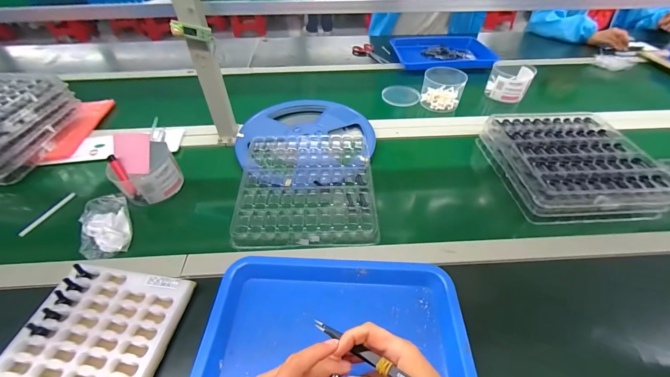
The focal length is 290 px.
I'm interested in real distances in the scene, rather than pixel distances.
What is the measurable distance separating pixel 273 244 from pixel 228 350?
171 mm

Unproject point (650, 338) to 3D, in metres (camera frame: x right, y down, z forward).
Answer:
(0.678, 0.323, 0.617)

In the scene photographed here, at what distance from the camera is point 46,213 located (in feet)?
1.806

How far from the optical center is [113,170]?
51.2 cm

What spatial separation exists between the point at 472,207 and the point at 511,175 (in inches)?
14.90

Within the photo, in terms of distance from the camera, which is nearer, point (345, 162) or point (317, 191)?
point (317, 191)

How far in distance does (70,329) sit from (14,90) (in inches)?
21.40

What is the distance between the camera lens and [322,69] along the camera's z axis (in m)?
1.043

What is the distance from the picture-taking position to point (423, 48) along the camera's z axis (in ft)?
3.475

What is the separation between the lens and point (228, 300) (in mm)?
401

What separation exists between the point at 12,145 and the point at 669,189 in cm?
122.7

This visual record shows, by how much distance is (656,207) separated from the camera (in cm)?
51.8

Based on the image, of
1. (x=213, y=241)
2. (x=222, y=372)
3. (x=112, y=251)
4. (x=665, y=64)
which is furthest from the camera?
(x=665, y=64)

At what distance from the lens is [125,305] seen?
407 mm

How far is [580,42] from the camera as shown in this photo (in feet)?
3.500

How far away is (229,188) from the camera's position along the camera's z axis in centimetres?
71.6

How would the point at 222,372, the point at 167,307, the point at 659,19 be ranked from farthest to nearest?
the point at 659,19
the point at 167,307
the point at 222,372

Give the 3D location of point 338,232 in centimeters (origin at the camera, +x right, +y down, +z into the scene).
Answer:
(0.5, 7.7, 50.0)

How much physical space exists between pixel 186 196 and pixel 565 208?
74.0cm

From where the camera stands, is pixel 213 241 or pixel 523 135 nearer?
pixel 523 135

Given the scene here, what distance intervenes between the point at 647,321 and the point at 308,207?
779 mm

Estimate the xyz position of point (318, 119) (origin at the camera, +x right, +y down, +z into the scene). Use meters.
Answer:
(-0.040, -0.173, 0.723)

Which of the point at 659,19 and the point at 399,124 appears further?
the point at 659,19
